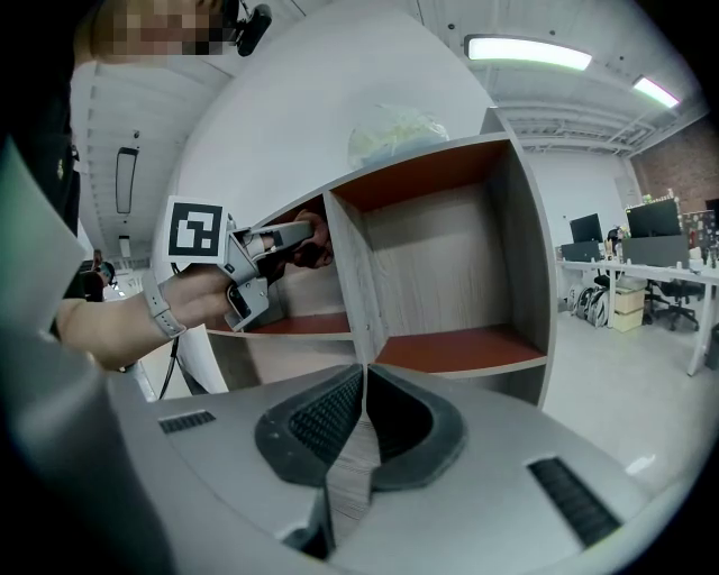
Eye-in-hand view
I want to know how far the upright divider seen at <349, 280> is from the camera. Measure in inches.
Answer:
9.2in
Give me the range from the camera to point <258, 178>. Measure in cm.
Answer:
43.9cm
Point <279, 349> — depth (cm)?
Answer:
50.9cm
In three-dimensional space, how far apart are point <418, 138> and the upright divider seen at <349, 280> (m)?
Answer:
0.204m
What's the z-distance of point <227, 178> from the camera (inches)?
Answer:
20.3in
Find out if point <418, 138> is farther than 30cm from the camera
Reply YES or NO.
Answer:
NO
